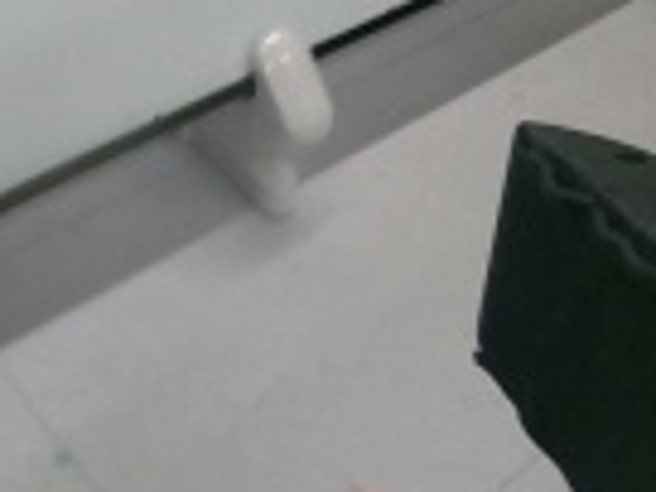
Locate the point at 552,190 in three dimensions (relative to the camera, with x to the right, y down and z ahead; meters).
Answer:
(0.020, -0.005, 0.106)

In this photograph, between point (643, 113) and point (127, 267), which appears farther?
point (643, 113)

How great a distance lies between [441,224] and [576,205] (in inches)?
5.38

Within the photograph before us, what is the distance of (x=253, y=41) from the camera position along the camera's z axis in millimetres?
204

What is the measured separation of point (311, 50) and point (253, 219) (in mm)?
37

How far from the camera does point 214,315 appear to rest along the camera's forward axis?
0.204 meters

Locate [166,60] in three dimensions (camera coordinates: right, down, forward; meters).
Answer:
(-0.030, -0.034, 0.191)

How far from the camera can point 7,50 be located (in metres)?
0.170

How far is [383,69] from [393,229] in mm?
53

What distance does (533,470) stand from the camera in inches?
7.98

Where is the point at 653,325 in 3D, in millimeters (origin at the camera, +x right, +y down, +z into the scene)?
(26, 7, 93)

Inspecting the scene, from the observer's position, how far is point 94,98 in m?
0.180

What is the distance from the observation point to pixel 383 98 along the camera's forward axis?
261 millimetres

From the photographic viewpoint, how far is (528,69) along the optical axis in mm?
284

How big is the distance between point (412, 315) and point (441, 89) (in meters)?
0.073

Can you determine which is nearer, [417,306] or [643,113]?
[417,306]

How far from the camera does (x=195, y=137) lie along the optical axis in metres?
0.228

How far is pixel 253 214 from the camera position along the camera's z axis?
224 millimetres

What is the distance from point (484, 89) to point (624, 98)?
3.7cm

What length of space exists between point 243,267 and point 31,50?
65 mm
